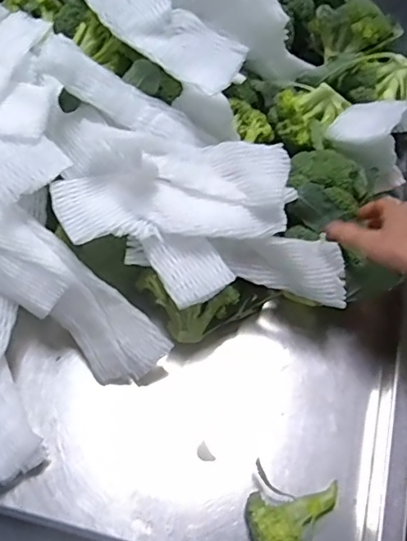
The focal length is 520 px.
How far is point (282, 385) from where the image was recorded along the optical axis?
591 mm

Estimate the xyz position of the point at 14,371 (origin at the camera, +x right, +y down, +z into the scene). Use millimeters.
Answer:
(-210, 112, 558)

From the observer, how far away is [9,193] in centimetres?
47.5

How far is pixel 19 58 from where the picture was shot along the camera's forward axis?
540mm

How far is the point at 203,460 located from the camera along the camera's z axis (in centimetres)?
52.8

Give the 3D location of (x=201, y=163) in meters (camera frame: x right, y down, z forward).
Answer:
(-0.003, -0.113, 0.544)

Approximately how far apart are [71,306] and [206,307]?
144mm

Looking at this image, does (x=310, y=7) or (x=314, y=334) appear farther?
(x=310, y=7)

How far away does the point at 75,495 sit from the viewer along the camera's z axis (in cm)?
50.3

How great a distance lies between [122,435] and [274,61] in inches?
20.23

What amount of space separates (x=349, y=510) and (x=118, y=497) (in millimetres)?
223

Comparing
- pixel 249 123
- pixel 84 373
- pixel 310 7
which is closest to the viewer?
pixel 84 373

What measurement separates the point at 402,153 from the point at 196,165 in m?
0.375

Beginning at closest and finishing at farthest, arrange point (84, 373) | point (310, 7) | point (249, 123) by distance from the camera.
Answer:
1. point (84, 373)
2. point (249, 123)
3. point (310, 7)

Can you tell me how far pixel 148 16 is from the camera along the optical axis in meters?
0.522

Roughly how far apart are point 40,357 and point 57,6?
1.491 ft

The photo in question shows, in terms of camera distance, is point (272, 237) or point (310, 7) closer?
point (272, 237)

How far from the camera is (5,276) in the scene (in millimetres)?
506

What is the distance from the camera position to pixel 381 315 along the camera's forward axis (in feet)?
2.043

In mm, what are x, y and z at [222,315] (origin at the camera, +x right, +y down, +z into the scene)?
(20, 49, 576)

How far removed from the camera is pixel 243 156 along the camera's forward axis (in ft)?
1.724

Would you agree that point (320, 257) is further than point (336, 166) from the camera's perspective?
No

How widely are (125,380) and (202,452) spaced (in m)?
0.111
